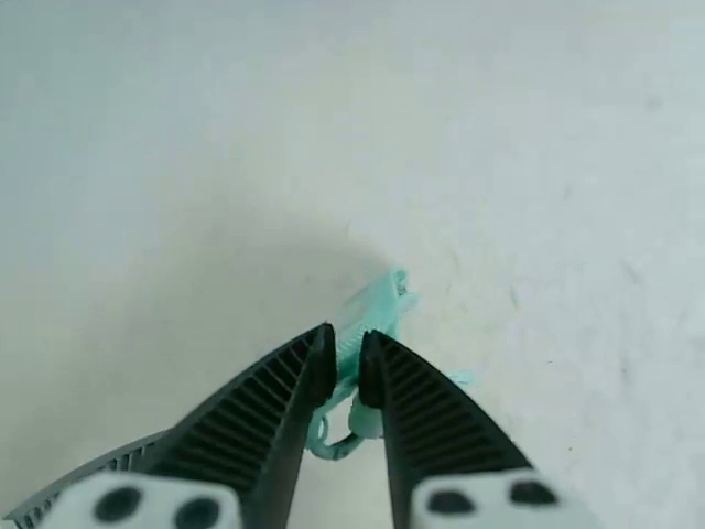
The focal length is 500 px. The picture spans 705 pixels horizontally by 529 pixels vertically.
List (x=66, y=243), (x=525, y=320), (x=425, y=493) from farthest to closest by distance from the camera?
1. (x=66, y=243)
2. (x=525, y=320)
3. (x=425, y=493)

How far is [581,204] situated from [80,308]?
15.05 inches

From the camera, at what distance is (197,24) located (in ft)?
1.480

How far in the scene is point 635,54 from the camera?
336mm

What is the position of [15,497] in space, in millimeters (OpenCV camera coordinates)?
(-259, 172, 365)

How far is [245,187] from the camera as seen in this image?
0.392 m

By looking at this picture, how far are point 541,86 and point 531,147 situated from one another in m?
0.047

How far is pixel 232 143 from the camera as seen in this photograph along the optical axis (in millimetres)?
408

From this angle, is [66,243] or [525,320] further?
[66,243]

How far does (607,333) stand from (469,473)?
24.4 cm

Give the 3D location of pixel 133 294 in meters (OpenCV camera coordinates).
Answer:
(-0.182, 0.023, 0.393)

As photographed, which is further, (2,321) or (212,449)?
(2,321)

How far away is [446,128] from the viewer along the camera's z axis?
35.4 centimetres

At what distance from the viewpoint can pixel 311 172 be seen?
377 millimetres

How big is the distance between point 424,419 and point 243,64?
0.398m

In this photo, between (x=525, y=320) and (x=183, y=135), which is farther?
(x=183, y=135)

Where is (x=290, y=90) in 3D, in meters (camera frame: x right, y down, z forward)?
(-0.060, -0.141, 0.404)

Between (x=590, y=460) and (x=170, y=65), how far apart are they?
448 mm

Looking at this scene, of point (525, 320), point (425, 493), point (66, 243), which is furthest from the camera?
point (66, 243)

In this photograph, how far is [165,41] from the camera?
0.454m

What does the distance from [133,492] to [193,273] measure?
12.95 inches

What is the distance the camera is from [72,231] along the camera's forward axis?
422mm

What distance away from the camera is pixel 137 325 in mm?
384
